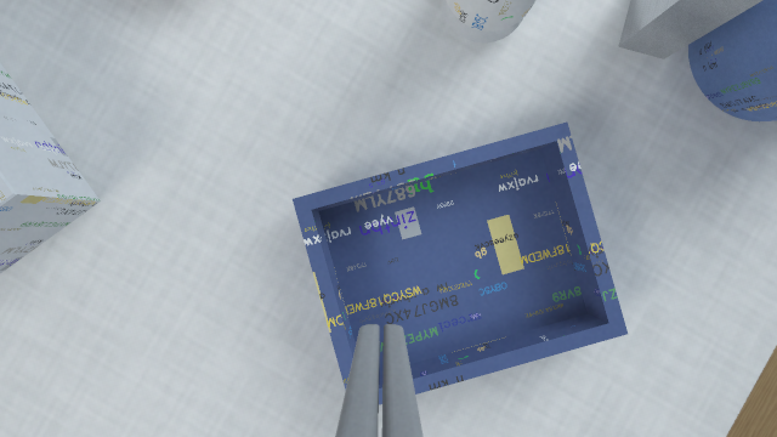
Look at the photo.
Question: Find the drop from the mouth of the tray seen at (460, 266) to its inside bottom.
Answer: 2 centimeters

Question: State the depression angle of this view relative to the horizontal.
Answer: 89°

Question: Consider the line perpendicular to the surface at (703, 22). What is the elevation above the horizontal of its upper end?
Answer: 0°

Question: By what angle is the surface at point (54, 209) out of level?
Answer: 90°

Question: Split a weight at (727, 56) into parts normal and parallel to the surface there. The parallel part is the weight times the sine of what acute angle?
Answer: 86°

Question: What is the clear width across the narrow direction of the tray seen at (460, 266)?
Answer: 9 centimeters

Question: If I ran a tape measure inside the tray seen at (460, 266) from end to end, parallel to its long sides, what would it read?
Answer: 12 centimeters

